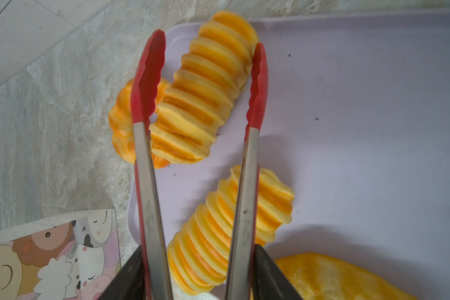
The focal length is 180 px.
[request] Is the striped golden loaf at (196, 104)'s width under 2.7 cm?
[reply] No
[request] Estimate depth: the lilac tray at (362, 134).
[reply] 14.9 cm.
